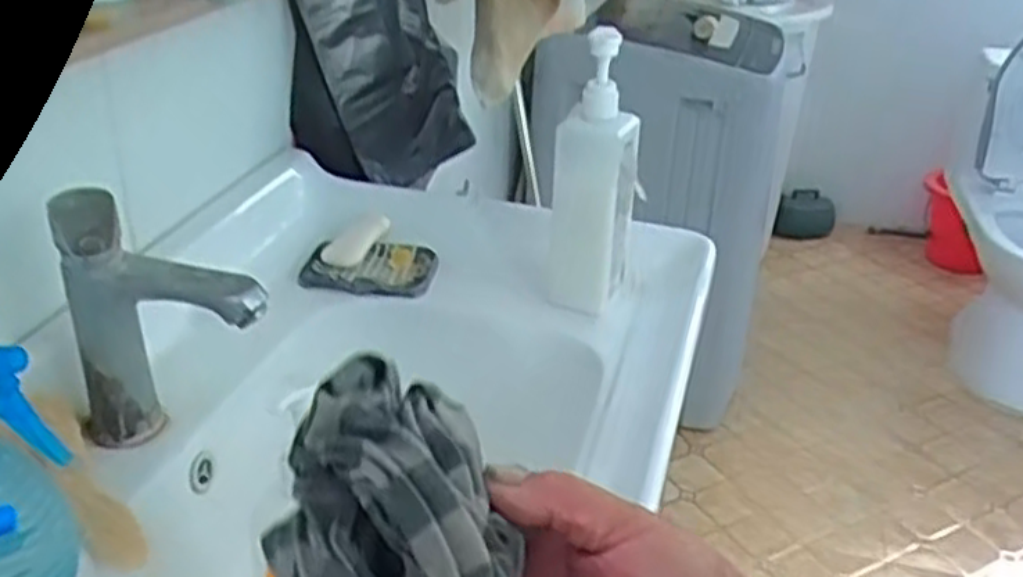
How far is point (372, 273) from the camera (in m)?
0.893
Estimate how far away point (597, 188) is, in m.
0.777
